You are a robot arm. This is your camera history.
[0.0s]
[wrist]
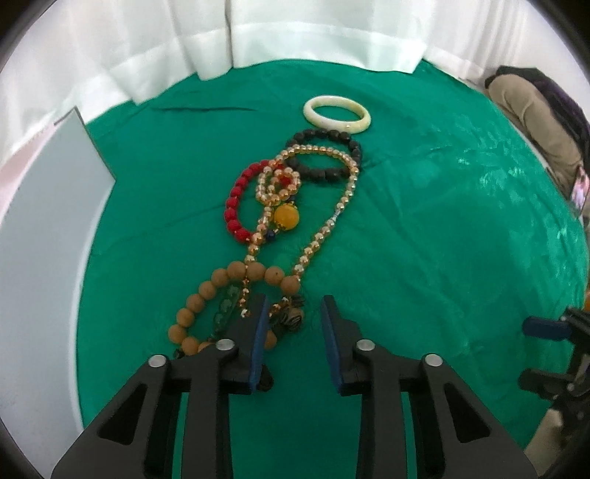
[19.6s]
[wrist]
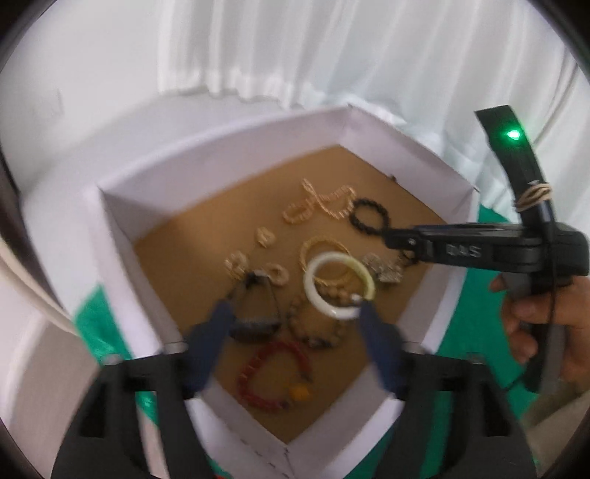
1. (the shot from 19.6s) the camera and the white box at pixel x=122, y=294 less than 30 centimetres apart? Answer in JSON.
{"estimate": true}
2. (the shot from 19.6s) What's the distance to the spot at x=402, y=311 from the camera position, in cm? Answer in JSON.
{"estimate_cm": 24.8}
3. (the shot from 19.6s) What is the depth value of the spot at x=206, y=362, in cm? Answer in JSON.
{"estimate_cm": 7.6}
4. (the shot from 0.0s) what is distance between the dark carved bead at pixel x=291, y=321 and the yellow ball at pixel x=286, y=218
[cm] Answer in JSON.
{"estimate_cm": 6.7}
